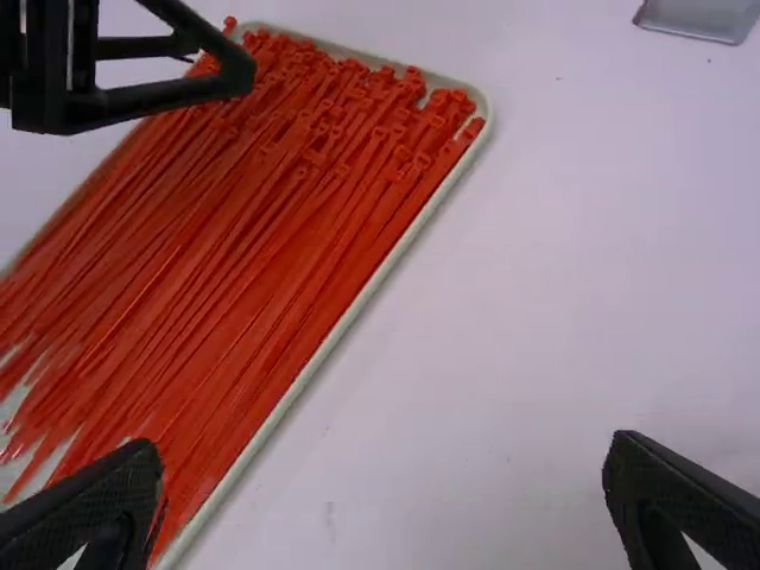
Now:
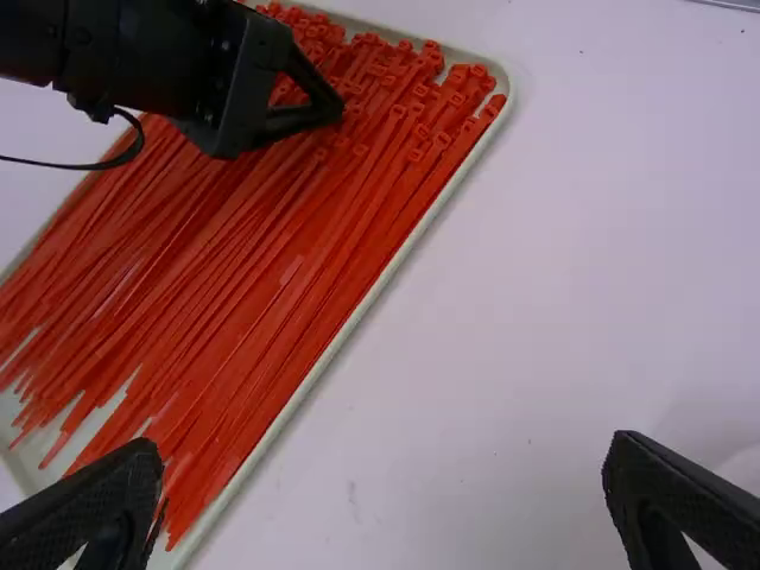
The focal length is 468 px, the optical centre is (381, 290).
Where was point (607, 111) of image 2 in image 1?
[582, 133]
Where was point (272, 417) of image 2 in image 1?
[250, 436]
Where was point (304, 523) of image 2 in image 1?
[280, 545]
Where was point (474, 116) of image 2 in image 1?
[454, 139]
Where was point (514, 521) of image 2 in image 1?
[493, 542]
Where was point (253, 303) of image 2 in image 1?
[233, 321]
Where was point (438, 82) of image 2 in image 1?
[420, 106]
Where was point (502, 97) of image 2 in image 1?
[481, 120]
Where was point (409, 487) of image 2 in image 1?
[386, 507]
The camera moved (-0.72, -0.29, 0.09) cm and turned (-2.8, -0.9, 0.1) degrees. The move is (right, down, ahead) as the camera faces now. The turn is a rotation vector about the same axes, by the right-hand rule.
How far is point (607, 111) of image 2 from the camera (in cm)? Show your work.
In image 1: (582, 133)
Lens distortion: small
With the camera's turn undone = (582, 133) rotated by (2.8, 0.9, -0.1) degrees = (594, 106)
Parallax in x = 594 - 607 = -13 px
Pixels from centre = 594 - 381 = 213 px
Depth = (focal length × move right - pixels from centre × move ahead) / parallax = (468 × (-0.72) - 213 × 0.09) / (-13) = (-336.96 - 19.17) / (-13) = -356.13 / (-13) = 27.4 cm
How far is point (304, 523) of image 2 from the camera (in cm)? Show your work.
In image 1: (280, 545)
Lens distortion: small
With the camera's turn undone = (280, 545) rotated by (2.8, 0.9, -0.1) degrees = (290, 515)
Parallax in x = 290 - 304 = -14 px
Pixels from centre = 290 - 381 = -91 px
Depth = (focal length × move right - pixels from centre × move ahead) / parallax = (468 × (-0.72) - (-91) × 0.09) / (-14) = (-336.96 - (-8.19)) / (-14) = -328.77 / (-14) = 23.5 cm
